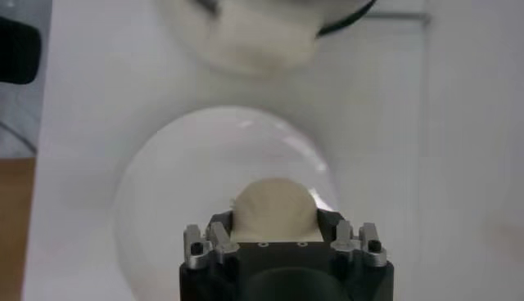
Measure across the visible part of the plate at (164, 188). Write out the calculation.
Actual size ≈ 29.0 cm
Opposite edges: (116, 245), (303, 136)
Apparent size = √((303 − 116)² + (245 − 136)²) = 216 px
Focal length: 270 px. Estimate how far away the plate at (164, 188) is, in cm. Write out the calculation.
Distance from the camera = focal length × actual size ÷ apparent size = 270 × 29.0 ÷ 216 = 36.2 cm
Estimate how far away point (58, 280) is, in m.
0.34
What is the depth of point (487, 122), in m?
0.53
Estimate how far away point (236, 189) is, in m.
0.39
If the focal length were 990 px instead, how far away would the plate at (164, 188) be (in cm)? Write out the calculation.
Distance from the camera = focal length × actual size ÷ apparent size = 990 × 29.0 ÷ 216 = 132.9 cm
